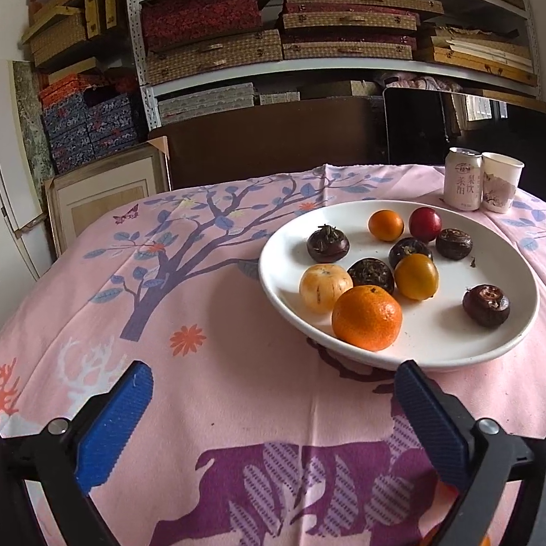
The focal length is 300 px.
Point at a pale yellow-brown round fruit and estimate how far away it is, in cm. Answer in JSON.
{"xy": [321, 285], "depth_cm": 21.0}
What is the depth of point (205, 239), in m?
0.378
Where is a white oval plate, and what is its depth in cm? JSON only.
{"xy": [437, 335], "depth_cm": 19.4}
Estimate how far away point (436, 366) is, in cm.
14.1
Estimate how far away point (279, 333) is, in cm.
22.9
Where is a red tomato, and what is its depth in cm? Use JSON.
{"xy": [423, 221], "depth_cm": 28.7}
